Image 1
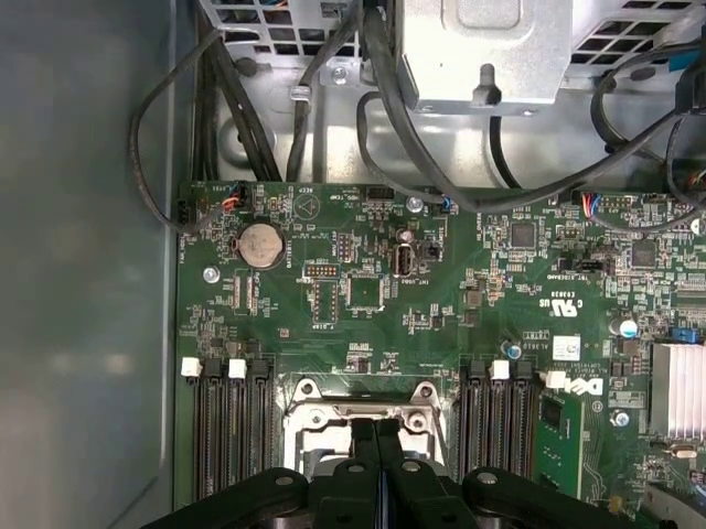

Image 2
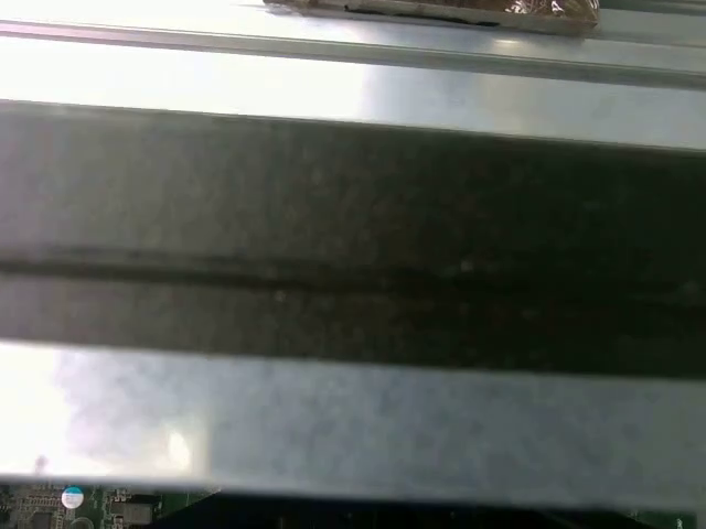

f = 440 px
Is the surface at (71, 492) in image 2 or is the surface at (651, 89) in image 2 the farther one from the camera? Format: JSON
{"result": "surface at (651, 89) in image 2"}

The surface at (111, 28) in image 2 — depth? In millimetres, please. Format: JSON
{"result_mm": 203}

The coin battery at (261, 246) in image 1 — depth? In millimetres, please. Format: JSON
{"result_mm": 199}

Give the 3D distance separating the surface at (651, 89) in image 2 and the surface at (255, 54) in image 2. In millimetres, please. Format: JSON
{"result_mm": 193}

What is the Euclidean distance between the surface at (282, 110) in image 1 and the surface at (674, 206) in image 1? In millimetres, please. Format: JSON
{"result_mm": 196}

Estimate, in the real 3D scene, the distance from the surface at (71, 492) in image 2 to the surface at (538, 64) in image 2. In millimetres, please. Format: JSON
{"result_mm": 266}

